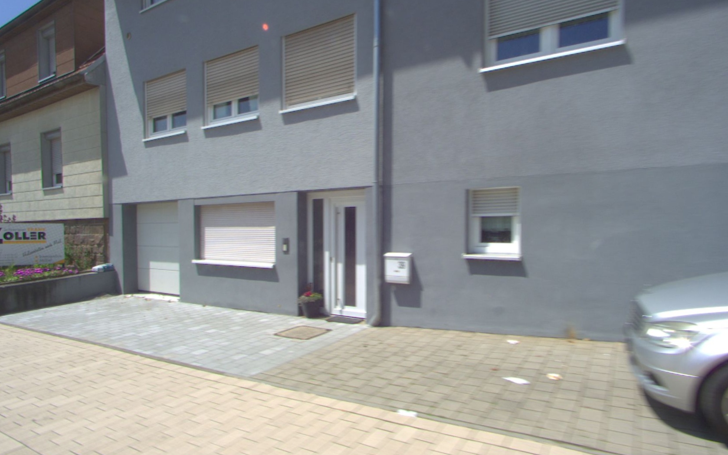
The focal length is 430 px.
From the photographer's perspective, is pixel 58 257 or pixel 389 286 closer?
pixel 389 286

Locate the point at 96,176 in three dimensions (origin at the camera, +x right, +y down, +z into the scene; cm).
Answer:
(-667, -121, 1067)

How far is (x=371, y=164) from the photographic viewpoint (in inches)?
256

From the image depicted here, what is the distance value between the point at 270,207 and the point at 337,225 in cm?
145

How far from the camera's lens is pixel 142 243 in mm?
10466

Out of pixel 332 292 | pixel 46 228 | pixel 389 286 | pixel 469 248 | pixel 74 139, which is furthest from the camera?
pixel 74 139

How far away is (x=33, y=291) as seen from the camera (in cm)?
893

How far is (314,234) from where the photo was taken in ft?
24.5

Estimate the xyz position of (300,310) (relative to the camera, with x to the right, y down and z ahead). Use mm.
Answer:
(-1091, 1386, 7329)

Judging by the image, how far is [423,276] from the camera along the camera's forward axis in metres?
6.04

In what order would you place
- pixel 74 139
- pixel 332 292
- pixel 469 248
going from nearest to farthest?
pixel 469 248, pixel 332 292, pixel 74 139

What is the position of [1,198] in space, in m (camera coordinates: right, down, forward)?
(-11.74, -0.91, 13.85)

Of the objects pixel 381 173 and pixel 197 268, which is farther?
pixel 197 268

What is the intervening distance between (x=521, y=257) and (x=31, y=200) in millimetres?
13963

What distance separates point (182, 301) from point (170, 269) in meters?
1.21

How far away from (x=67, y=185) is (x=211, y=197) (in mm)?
5759

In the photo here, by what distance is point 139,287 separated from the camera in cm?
1054

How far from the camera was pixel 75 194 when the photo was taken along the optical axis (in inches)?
445

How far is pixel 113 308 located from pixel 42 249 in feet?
9.55

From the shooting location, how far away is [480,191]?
5.74 m

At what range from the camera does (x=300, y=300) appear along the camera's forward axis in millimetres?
7081

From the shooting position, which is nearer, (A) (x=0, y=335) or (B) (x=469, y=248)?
(B) (x=469, y=248)

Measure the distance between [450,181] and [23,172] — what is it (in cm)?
1358
